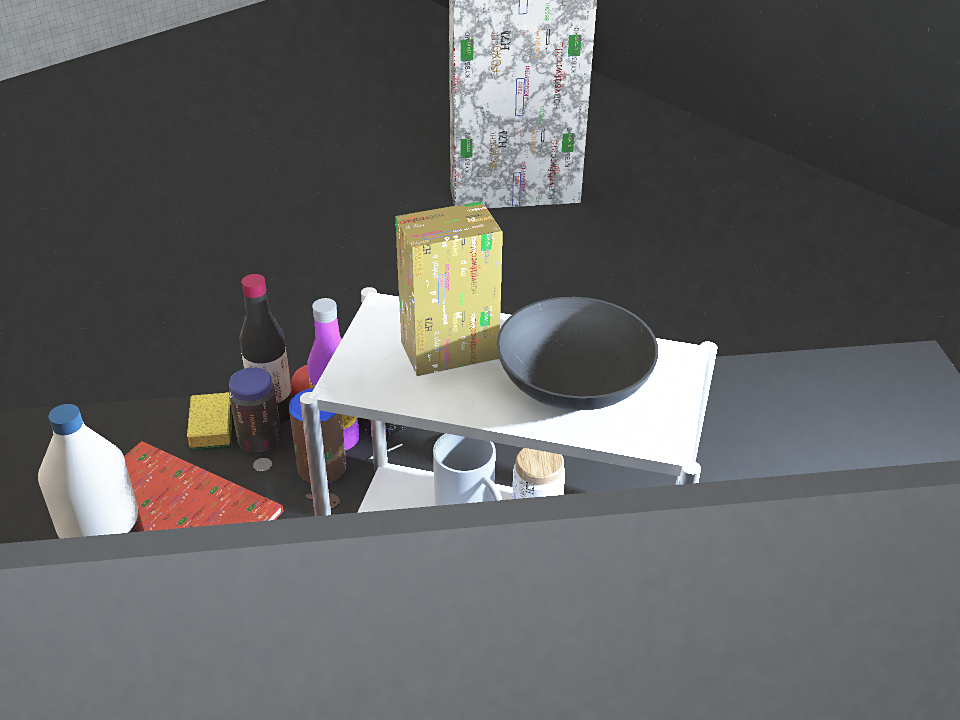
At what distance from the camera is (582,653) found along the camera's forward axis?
75.0 centimetres

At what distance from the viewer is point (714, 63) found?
3688 millimetres

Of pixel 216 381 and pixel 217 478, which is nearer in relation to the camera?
pixel 217 478

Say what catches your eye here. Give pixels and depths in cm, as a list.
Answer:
- bottle (265, 341): 144.7 cm
- bowl (577, 352): 118.9 cm

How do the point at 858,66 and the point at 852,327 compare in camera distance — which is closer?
the point at 852,327

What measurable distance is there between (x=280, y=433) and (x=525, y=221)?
1914 mm

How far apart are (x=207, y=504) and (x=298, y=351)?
142.1cm

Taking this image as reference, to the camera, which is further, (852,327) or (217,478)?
(852,327)

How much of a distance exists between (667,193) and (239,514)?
7.705 ft

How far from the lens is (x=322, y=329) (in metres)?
1.380

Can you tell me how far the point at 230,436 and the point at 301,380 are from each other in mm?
125

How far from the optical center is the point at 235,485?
4.689 ft

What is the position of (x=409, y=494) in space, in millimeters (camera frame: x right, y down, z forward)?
(-92, 176, 1416)

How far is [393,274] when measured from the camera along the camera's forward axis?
3.074m

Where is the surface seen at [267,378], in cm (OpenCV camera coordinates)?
(-28.4, 2.5, 144.5)

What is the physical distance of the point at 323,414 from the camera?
1376 mm

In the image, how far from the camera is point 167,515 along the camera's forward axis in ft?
4.552

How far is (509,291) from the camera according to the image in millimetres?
3016
